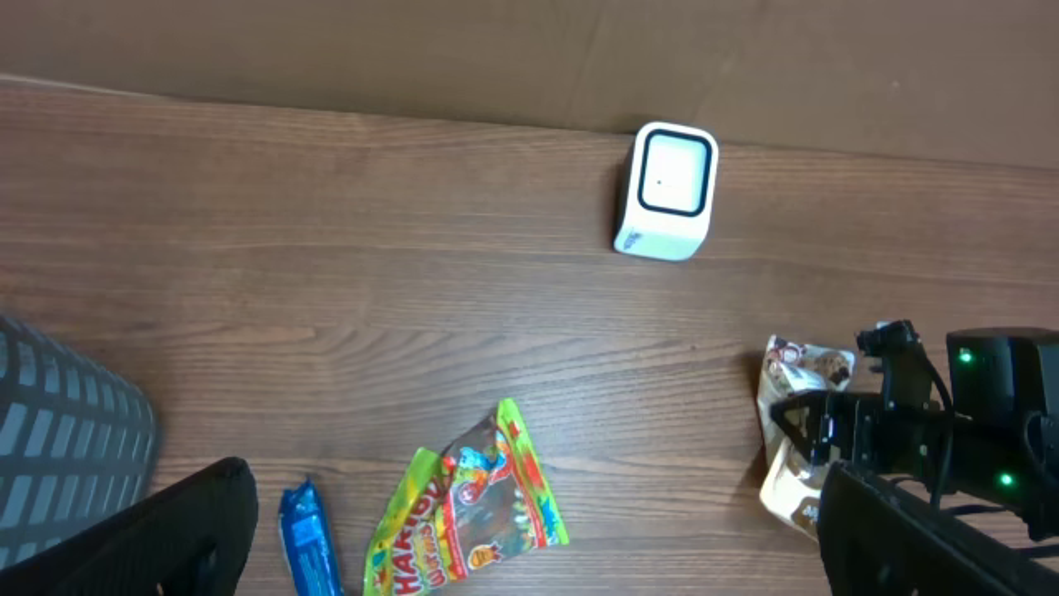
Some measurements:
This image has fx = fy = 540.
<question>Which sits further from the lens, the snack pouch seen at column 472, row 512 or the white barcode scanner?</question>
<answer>the white barcode scanner</answer>
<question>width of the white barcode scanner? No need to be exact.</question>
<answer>4 inches</answer>
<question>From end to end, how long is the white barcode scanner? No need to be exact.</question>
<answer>5 inches</answer>
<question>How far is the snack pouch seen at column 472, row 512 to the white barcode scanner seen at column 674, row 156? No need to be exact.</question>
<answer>15 inches</answer>
